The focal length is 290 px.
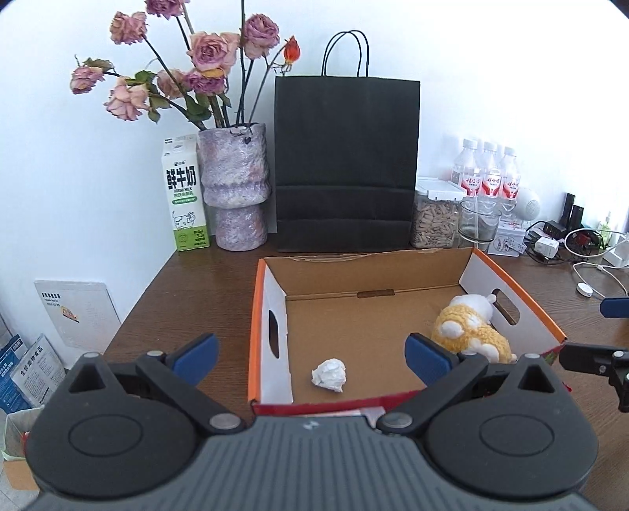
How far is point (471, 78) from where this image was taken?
0.492 metres

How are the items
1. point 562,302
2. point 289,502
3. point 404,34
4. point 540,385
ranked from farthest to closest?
point 404,34
point 562,302
point 540,385
point 289,502

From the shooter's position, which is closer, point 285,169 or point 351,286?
point 351,286

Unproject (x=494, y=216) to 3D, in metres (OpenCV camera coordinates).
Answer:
(0.359, -0.092, 0.494)

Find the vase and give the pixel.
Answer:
[236, 185]

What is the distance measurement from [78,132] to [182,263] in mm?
496

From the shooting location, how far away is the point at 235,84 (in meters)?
0.497

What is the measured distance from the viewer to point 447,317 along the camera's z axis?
0.982 feet

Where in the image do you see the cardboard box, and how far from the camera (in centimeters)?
(374, 263), 41.5 centimeters

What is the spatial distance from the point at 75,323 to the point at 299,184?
99.4 cm

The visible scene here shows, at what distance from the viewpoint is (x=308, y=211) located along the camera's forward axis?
53.6cm

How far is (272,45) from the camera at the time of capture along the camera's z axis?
344 millimetres

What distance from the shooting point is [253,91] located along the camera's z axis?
0.513m

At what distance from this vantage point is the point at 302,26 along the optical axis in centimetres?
45.3

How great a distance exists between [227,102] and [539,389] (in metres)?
0.502

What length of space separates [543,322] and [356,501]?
352 mm

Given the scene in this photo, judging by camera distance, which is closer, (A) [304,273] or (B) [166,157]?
(A) [304,273]

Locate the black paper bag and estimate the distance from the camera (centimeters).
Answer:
(346, 165), 49.7 centimeters

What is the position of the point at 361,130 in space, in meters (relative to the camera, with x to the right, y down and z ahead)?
(0.085, -0.230, 0.466)

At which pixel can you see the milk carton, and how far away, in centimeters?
(185, 193), 52.8 centimeters

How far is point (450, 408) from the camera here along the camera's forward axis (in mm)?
60
